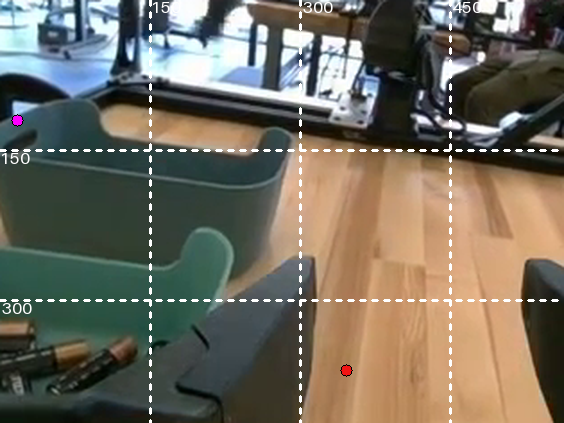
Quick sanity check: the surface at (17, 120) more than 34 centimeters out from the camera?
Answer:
Yes
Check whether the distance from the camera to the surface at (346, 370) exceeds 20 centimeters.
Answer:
Yes
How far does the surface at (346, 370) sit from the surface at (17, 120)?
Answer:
Around 30.3 centimeters
